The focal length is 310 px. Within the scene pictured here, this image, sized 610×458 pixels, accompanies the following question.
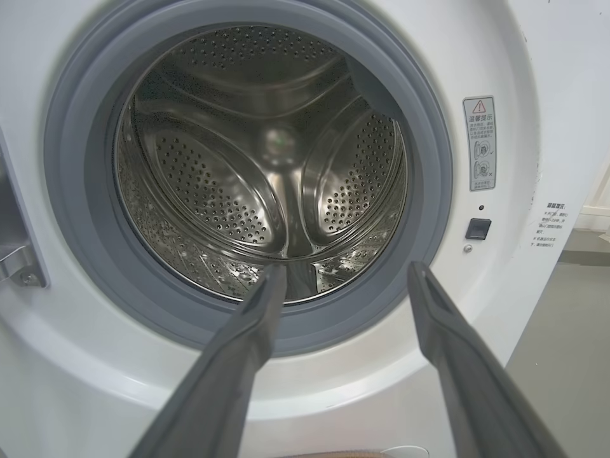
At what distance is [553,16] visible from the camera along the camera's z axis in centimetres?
18.3

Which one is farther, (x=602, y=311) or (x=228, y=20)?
(x=602, y=311)

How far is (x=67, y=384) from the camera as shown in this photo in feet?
1.043

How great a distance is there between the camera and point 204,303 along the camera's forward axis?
1.119 ft

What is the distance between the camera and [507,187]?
0.251 meters

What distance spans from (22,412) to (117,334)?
147 millimetres

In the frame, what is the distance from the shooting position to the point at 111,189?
0.916 feet

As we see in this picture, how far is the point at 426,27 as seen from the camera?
8.02 inches

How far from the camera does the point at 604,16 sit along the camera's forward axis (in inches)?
6.91

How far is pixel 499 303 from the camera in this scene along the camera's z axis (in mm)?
291

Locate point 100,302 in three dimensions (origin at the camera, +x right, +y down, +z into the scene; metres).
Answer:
(-0.187, 0.068, 0.302)

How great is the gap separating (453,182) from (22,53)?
12.74 inches

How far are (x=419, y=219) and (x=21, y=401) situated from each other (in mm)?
440

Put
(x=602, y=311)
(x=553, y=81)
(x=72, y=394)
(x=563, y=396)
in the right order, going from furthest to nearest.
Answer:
(x=602, y=311)
(x=563, y=396)
(x=72, y=394)
(x=553, y=81)

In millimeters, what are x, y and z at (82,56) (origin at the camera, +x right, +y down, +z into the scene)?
(-146, -114, 221)

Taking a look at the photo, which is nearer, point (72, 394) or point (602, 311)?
point (72, 394)

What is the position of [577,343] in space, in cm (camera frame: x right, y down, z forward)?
(84.3, 35.3, 82.0)

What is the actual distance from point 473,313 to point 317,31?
289 mm

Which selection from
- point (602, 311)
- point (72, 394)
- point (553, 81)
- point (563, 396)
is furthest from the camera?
point (602, 311)

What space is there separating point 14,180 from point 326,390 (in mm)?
348

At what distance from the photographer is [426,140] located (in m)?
0.240

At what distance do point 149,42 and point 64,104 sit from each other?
72 millimetres

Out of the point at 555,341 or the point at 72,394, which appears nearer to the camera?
the point at 72,394
